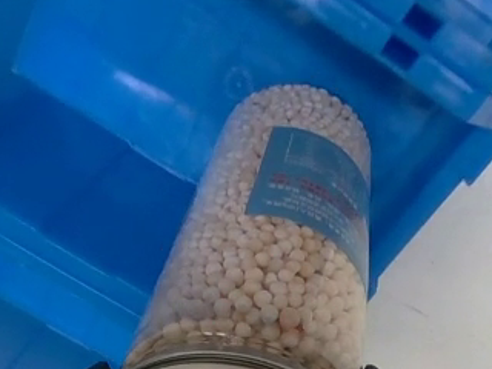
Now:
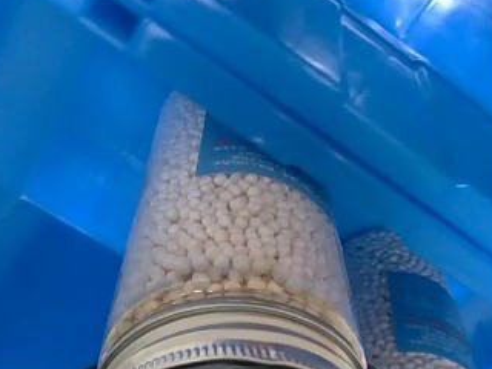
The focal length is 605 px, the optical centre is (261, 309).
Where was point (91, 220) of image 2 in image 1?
[74, 94]
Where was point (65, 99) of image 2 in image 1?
out of view
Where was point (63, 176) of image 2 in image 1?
[48, 50]
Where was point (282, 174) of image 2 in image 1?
moved
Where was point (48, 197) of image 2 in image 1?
[37, 73]
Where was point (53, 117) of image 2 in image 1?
out of view
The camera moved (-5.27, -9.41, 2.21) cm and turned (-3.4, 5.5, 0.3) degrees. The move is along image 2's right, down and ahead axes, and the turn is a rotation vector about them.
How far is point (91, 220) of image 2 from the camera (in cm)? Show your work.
Same point in image 1: (74, 94)
Lens distortion: small
With the camera's turn undone = (74, 94) rotated by (3.4, -5.5, -0.3) degrees = (1, 45)
Shift in y = 45 - 220 = -175 px
Pixels from centre = 45 - 309 = -264 px
Depth = (focal length · move down - pixels from centre · move ahead) / shift = (605 · (-9.41) - (-264) · 2.21) / (-175) = (-5693.05 - (-583.44)) / (-175) = -5109.61 / (-175) = 29.2 cm
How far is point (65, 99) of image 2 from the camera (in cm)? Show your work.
Same point in image 1: out of view, so can't triangulate
Estimated depth ≈ 24.4 cm
